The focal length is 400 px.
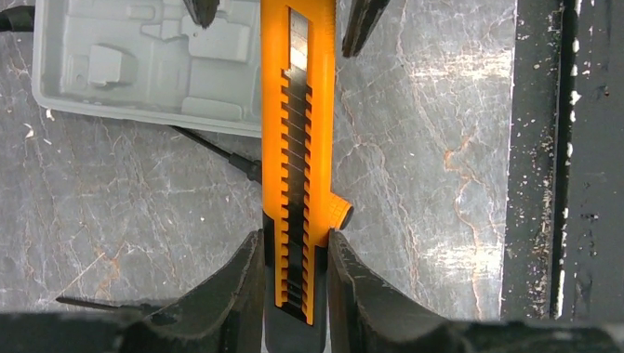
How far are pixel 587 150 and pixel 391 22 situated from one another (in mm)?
151

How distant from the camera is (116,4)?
302 mm

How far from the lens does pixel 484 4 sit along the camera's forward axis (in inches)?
10.48

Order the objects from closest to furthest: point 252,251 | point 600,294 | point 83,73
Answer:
1. point 252,251
2. point 600,294
3. point 83,73

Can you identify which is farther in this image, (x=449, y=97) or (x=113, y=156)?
(x=113, y=156)

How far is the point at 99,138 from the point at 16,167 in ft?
0.274

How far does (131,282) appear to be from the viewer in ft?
1.054

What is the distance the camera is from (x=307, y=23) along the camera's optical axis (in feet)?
0.398

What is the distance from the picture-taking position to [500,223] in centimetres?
27.3

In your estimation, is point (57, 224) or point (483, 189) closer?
point (483, 189)

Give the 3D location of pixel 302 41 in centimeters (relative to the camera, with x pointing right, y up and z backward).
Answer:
(-0.3, 4.1, -12.3)

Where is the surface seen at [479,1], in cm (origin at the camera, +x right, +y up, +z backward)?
(10.9, 11.4, -26.7)

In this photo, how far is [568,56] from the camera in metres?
0.260

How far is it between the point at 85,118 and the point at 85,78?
0.031 m

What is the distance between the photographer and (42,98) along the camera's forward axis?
29.5 centimetres

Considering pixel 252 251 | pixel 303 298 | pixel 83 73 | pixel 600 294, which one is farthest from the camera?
pixel 83 73

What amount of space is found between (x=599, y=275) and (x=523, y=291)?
4.7cm

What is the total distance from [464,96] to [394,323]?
0.235m

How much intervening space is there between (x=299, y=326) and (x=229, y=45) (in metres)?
0.199

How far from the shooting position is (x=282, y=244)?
5.73 inches

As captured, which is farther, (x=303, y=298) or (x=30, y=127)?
(x=30, y=127)

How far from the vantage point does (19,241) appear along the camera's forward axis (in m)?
0.336

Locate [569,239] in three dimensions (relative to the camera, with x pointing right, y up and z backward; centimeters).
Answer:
(17.0, -4.2, -26.6)
